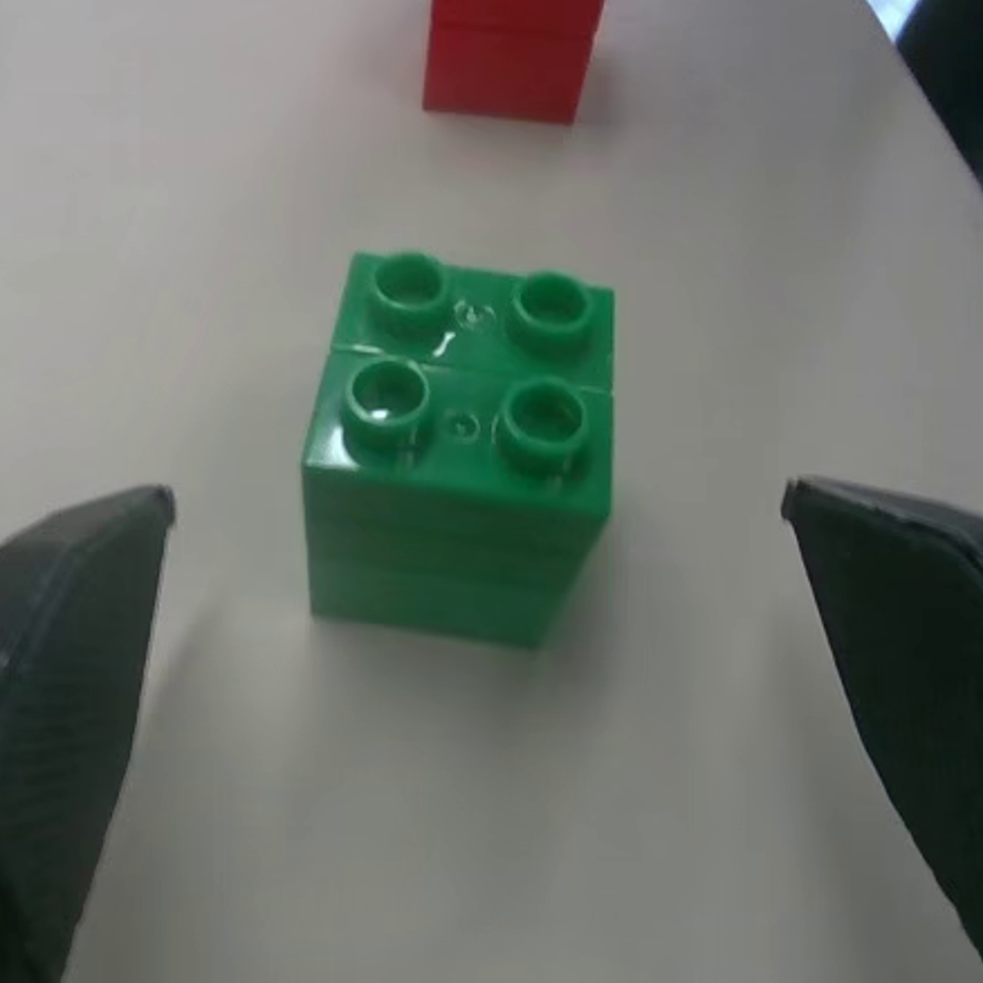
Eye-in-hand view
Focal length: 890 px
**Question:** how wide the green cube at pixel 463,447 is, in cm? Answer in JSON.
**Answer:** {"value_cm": 3}

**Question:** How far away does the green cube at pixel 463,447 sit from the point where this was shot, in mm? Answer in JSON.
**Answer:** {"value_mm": 90}

